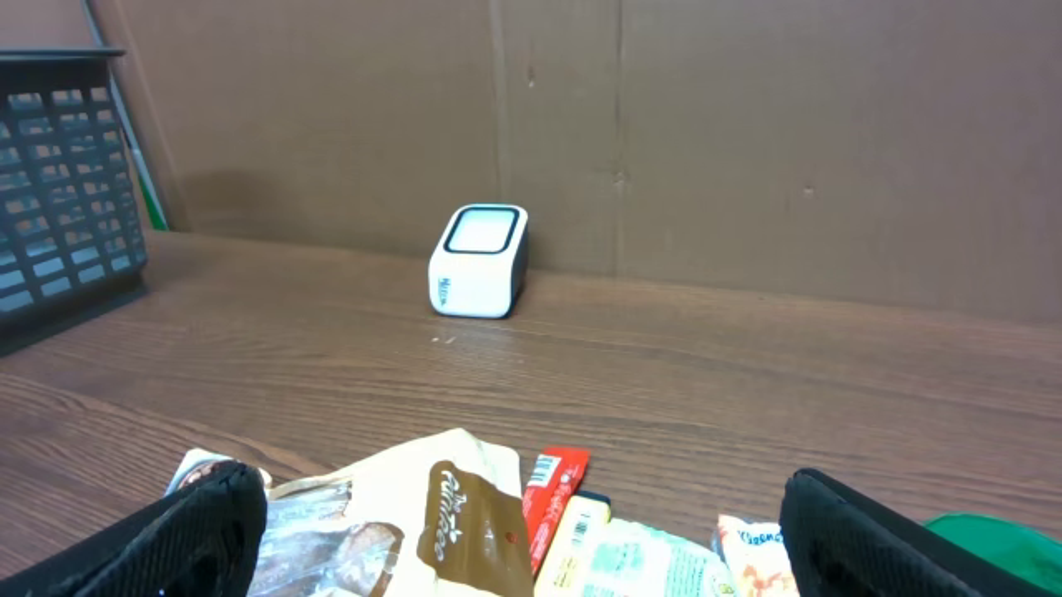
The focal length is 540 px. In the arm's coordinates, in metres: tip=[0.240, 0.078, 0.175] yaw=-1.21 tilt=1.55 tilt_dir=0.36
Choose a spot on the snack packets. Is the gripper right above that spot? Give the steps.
Snack packets: pixel (500, 531)
Going straight down, the gripper lands: below the picture
Error right in the picture ~ -0.021 m
Error up in the picture ~ 0.132 m
Picture right, in the arm's axes = (cos(yaw), sin(yaw)) = (cos(-1.21), sin(-1.21)) = (0.353, -0.936)
Picture up, in the arm's axes = (-sin(yaw), cos(yaw)) = (0.936, 0.353)
Move = error right * picture right + error up * picture up = -0.021 * (0.353, -0.936) + 0.132 * (0.936, 0.353) = (0.116, 0.066) m
Target = tip + move = (0.240, 0.078) + (0.116, 0.066) = (0.356, 0.144) m
Length of the move = sqrt(0.116**2 + 0.066**2) = 0.133 m
Lined up (within 0.02 m)? 0.133 >= 0.02, so no
